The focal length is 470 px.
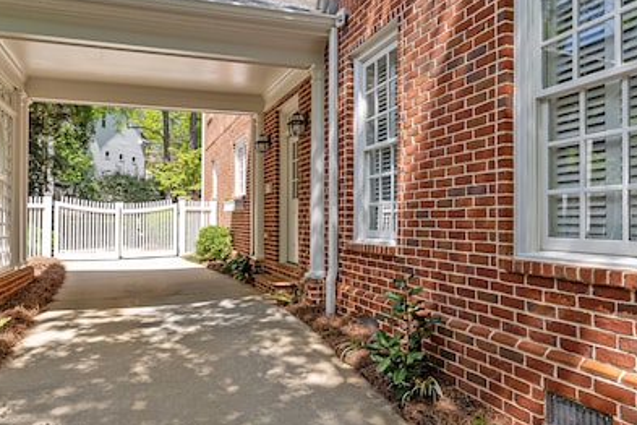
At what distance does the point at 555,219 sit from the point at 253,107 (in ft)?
21.0

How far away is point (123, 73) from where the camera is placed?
655cm

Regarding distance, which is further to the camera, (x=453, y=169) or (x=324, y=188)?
(x=324, y=188)

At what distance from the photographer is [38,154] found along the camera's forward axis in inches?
533

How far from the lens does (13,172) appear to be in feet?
19.9

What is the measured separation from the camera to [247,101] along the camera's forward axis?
8161 mm

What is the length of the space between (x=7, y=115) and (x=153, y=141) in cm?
1936

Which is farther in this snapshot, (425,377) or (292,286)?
(292,286)

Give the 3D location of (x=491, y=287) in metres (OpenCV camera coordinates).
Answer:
(0.96, 0.42, 2.70)

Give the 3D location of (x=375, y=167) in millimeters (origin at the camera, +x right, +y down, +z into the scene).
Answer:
(513, -415, 4419)

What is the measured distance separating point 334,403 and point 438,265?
3.65 feet

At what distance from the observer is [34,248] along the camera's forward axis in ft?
34.2

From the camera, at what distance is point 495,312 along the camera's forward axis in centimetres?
266

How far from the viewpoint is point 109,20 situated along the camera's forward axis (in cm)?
446

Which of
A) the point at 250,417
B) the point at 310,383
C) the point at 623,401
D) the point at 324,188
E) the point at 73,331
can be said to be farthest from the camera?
the point at 324,188

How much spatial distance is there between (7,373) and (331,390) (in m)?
2.30

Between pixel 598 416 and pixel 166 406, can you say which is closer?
pixel 598 416

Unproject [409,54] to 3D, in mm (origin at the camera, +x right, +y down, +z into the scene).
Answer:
(677, -1201, 3624)

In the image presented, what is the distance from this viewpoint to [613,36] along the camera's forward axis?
2.23m

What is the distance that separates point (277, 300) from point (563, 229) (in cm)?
371

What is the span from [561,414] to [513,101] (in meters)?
1.58

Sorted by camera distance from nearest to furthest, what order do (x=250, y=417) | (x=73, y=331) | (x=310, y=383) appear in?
(x=250, y=417) < (x=310, y=383) < (x=73, y=331)

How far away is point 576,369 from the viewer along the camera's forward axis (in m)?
2.17
